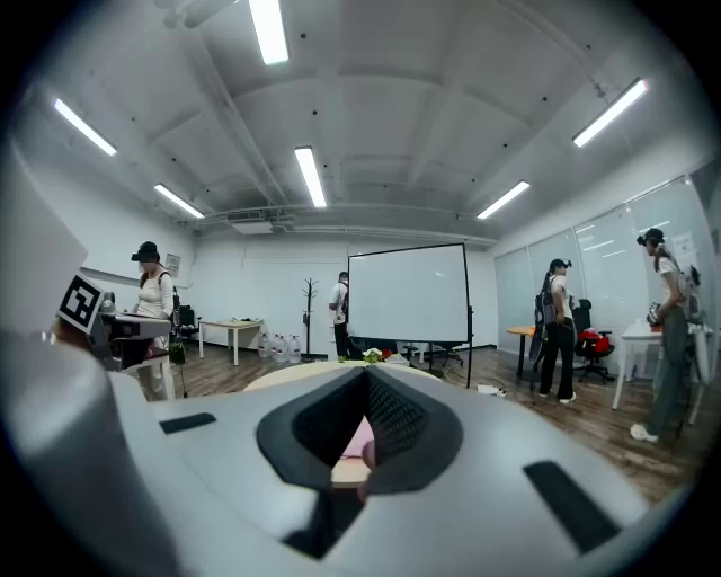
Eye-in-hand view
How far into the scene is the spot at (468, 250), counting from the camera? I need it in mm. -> roughly 4203 millimetres
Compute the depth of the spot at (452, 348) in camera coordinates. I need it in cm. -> roughly 347.4 centimetres
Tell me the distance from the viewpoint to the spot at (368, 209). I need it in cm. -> roughly 392.1 centimetres
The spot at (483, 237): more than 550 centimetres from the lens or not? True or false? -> false
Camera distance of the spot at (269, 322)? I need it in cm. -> roughly 349.8 centimetres
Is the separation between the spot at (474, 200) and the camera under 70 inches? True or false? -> false
